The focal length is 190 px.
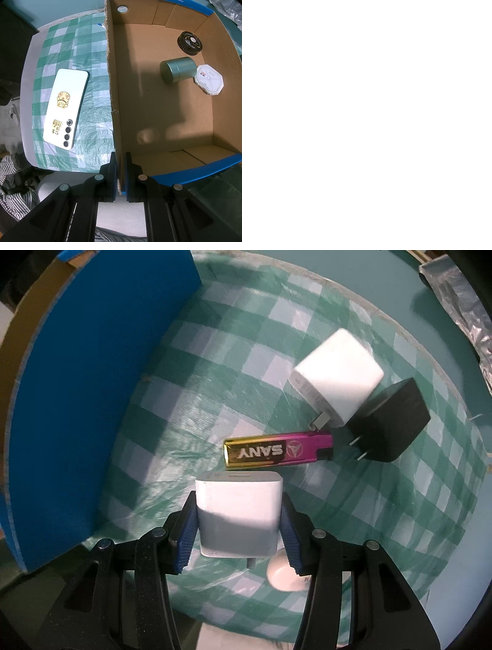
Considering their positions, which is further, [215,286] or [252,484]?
[215,286]

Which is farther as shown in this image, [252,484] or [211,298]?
[211,298]

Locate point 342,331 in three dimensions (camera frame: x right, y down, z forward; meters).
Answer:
(0.076, -0.086, 0.103)

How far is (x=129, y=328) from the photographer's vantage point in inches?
3.94

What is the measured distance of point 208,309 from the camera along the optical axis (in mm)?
137

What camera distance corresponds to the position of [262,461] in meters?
0.129

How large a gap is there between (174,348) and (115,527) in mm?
181

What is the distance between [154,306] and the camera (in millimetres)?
107

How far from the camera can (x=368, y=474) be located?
0.430 feet

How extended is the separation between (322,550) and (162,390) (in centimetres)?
15.4

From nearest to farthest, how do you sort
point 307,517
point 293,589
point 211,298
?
point 307,517, point 293,589, point 211,298

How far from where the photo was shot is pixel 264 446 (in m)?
0.130

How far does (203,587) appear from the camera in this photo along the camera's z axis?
0.147 metres

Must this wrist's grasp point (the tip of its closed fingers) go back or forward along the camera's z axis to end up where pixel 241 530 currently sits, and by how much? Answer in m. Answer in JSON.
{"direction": "back", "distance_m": 0.031}

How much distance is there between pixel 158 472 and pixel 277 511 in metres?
0.100

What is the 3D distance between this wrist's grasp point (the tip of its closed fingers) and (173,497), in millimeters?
56

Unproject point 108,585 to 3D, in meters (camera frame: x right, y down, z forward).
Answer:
(-0.046, 0.048, 0.042)

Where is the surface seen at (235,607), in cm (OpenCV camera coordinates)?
(-0.2, 16.2, 14.5)

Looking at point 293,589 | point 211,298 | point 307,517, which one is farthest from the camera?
point 211,298

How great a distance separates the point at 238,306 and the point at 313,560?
0.623 feet

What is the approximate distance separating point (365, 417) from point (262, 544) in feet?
0.326

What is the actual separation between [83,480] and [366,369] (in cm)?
23.9

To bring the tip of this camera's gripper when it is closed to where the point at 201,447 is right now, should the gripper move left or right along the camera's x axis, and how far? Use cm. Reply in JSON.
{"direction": "left", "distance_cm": 2.9}

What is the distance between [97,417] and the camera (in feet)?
0.380

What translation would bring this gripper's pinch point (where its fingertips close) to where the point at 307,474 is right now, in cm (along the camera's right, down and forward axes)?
(5.1, -1.8, 0.7)

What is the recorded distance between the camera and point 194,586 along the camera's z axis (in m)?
0.148
